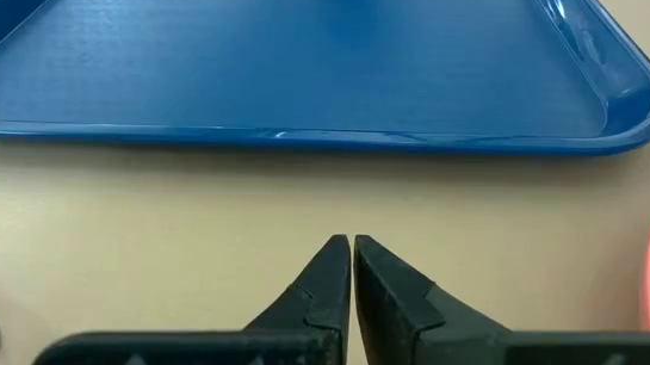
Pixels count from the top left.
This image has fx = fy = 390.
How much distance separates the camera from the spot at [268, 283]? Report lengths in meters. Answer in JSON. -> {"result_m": 0.173}
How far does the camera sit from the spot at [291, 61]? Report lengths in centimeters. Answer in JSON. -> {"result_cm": 27.0}
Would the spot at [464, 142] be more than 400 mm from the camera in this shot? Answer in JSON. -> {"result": false}
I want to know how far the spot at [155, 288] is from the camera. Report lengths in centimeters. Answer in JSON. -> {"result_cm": 17.1}
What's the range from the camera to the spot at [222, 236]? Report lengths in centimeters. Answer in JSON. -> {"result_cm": 18.7}
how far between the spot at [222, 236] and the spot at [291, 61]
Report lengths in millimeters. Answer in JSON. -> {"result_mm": 141}
